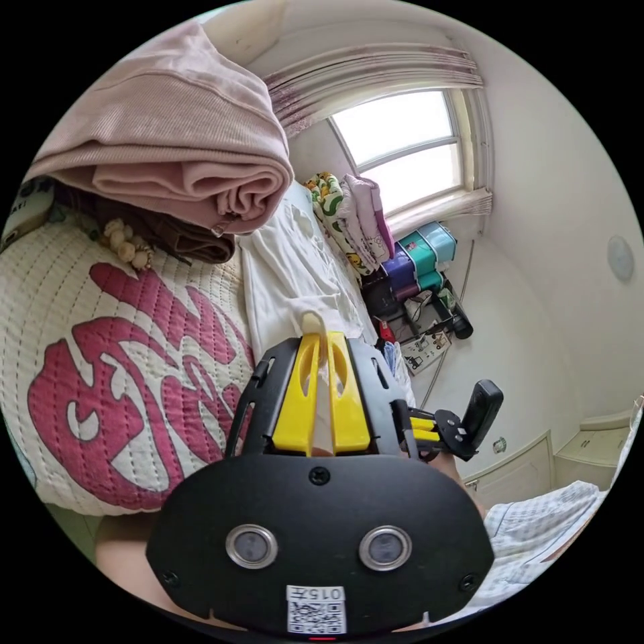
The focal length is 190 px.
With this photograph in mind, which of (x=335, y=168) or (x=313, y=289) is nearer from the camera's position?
(x=313, y=289)

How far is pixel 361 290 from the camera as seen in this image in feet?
7.906

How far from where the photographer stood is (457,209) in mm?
2132

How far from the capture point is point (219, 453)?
12.9 centimetres

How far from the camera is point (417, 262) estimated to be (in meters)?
2.302

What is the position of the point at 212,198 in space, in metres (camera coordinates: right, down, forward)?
(-0.110, -0.129, 0.143)

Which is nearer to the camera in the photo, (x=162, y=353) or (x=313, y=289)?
(x=162, y=353)

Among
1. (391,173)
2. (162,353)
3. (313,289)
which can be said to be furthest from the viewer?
(391,173)

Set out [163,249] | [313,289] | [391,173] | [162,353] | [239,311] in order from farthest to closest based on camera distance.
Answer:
[391,173]
[313,289]
[239,311]
[163,249]
[162,353]

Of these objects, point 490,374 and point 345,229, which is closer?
point 345,229

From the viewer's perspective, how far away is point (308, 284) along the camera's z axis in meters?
0.459

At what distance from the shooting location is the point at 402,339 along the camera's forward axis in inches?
113.26

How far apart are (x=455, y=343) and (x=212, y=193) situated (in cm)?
325.2

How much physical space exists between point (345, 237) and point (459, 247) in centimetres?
272.7

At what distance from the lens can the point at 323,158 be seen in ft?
5.179

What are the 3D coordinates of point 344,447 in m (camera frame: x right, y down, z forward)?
(0.008, 0.043, 0.060)

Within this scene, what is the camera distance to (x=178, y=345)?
0.140 metres

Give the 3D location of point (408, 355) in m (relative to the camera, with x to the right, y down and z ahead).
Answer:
(1.299, 0.425, 2.662)

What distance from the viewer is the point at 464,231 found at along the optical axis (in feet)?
8.382

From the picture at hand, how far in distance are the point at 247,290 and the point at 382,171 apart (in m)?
2.773

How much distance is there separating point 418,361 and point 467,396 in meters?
0.951

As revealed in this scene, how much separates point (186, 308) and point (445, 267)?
11.004ft

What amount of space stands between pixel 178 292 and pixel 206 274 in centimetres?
7.5
